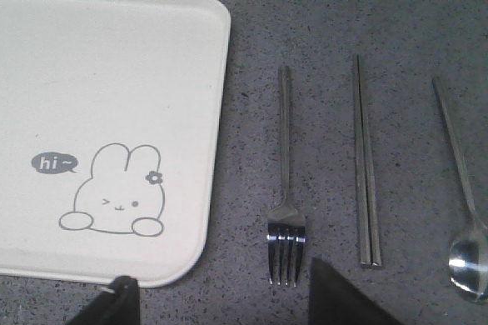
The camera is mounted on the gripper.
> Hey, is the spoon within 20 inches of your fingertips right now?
yes
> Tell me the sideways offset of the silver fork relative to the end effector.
1.7 inches right
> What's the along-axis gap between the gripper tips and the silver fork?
~7.0 inches
